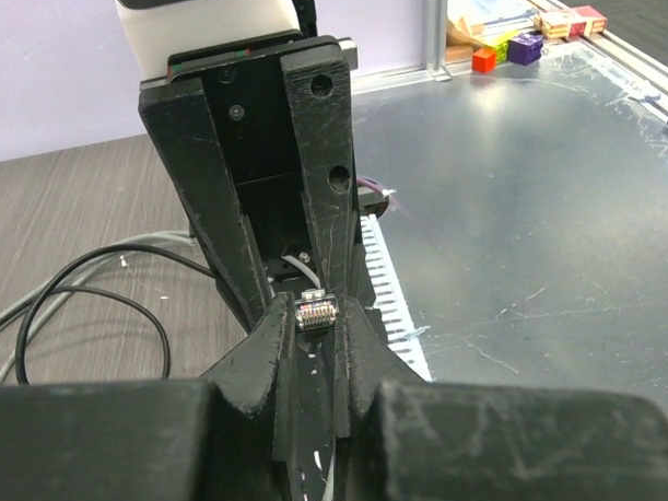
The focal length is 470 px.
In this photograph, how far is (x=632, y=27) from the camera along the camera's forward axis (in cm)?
281.2

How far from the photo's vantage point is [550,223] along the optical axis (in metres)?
0.48

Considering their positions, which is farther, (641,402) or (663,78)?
(663,78)

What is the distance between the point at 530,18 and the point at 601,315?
0.68 metres

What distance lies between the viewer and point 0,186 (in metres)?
0.66

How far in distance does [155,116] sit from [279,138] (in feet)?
0.16

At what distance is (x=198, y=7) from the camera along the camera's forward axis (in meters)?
0.15

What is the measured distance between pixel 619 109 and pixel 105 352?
66.6 cm

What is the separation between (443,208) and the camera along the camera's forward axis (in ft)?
1.69

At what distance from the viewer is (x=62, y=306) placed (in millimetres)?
476

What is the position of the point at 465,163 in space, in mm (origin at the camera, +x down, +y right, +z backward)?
(-104, 156, -568)

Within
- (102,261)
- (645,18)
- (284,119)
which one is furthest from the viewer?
(645,18)

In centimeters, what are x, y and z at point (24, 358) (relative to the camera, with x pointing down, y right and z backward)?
(10.2, -29.2, -43.4)

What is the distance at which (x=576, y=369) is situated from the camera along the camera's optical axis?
36.5cm

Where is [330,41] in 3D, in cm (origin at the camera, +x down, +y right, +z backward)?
(-7.1, -0.1, -16.0)

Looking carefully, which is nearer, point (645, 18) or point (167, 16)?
point (167, 16)

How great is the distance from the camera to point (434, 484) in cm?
3.0

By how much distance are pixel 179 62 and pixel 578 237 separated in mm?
420

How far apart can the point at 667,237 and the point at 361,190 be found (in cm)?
30.5

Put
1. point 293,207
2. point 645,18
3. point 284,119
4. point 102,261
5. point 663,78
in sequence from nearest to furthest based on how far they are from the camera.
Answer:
1. point 284,119
2. point 293,207
3. point 102,261
4. point 663,78
5. point 645,18

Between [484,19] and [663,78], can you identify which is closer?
[663,78]

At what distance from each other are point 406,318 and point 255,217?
0.802 feet

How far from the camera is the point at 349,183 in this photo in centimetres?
17.1
